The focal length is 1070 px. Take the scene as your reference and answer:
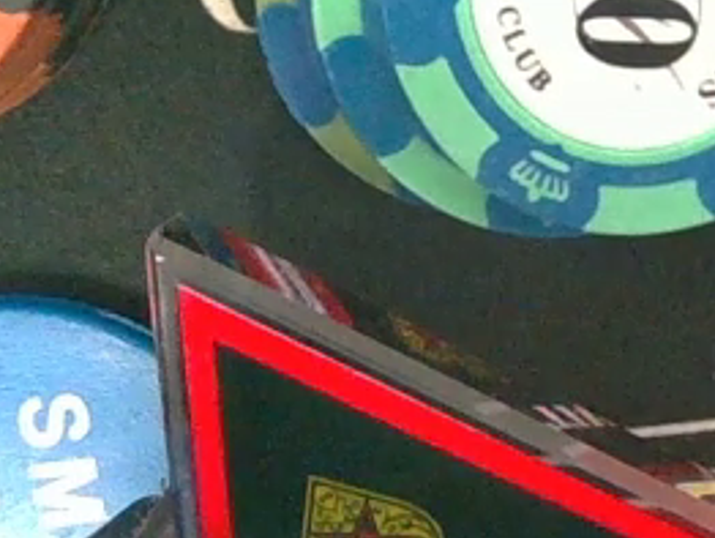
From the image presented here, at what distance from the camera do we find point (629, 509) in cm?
8.1

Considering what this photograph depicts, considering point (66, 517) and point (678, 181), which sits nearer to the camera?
point (678, 181)

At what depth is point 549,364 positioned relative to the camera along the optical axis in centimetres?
10.1

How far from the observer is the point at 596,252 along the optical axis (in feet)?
0.32

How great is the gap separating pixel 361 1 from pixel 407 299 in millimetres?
29

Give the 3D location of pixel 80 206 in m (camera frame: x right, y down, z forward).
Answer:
(-0.025, -0.006, 0.102)

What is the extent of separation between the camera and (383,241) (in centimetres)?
10.0

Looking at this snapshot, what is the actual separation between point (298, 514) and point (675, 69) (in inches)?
1.79

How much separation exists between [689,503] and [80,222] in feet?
0.19

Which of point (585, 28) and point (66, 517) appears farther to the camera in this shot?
point (66, 517)

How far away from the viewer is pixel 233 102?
98mm

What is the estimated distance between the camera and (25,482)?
10.3cm

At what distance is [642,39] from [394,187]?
27 mm

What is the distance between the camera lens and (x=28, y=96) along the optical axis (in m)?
0.10

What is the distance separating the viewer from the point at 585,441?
81 mm

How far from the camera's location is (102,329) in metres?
0.10

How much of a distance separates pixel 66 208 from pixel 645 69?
0.05 meters

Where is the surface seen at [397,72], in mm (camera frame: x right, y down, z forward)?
(3, -15, 83)

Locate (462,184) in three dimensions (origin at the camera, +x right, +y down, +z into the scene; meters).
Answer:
(0.009, -0.007, 0.087)

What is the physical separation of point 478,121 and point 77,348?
42 millimetres
